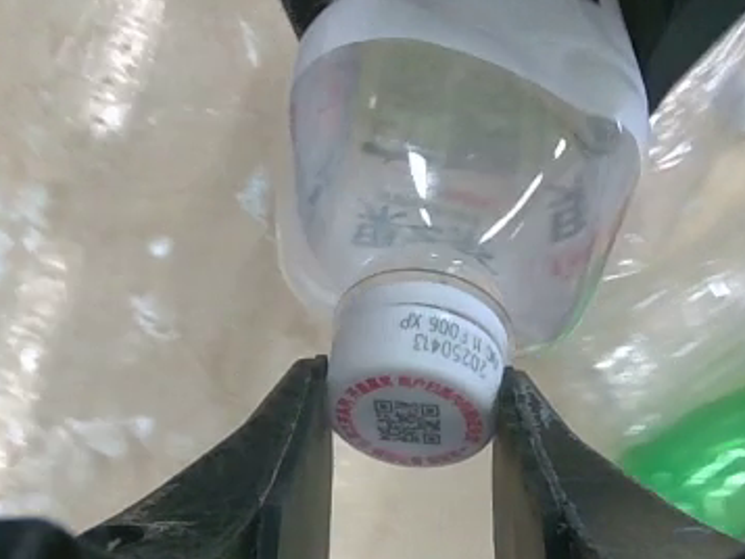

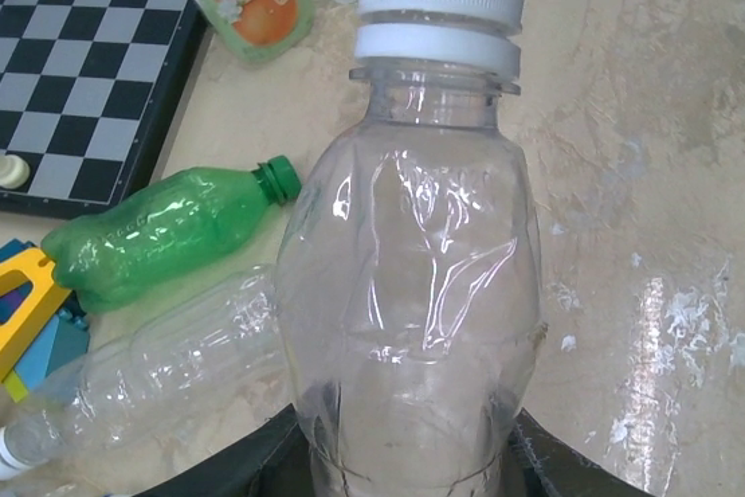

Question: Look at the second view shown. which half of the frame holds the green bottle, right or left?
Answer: left

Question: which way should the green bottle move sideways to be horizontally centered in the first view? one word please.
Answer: left

